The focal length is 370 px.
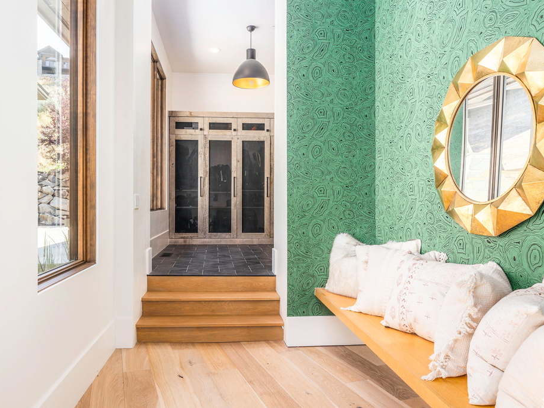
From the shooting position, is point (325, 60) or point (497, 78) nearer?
point (497, 78)

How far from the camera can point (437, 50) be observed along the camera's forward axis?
6.10 ft

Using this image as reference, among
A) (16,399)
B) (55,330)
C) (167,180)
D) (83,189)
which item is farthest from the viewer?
(167,180)

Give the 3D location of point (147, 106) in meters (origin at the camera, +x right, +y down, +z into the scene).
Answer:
(-1.00, -0.78, 2.95)

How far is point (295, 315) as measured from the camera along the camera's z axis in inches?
98.2

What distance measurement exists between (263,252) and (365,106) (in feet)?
7.60

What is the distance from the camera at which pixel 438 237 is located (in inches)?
73.6

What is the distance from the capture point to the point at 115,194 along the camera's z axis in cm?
248

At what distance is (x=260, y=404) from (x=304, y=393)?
0.79 ft

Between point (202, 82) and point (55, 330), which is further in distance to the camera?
point (202, 82)

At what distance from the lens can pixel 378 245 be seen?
2.31 m

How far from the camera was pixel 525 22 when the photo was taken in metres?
1.31

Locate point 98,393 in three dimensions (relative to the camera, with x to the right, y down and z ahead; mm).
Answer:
(-887, 967, 1892)

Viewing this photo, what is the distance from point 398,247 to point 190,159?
3.86m

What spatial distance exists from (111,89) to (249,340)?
194cm

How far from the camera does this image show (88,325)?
6.63ft

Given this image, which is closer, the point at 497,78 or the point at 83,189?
the point at 497,78

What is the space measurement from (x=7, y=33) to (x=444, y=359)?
1.86 metres

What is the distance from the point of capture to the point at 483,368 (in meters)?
1.11

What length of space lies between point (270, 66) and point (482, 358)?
5502 mm

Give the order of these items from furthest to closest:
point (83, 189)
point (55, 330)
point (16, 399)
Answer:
point (83, 189) → point (55, 330) → point (16, 399)

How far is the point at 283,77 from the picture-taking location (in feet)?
8.50

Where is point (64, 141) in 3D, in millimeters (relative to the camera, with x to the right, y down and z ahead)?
(-1080, -323, 1928)
